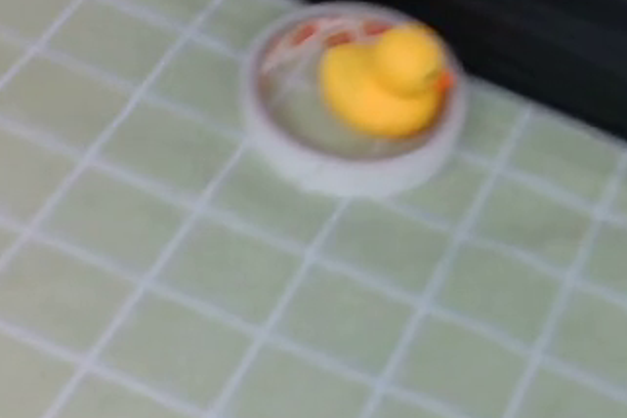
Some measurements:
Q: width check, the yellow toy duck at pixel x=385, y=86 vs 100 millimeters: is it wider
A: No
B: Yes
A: A
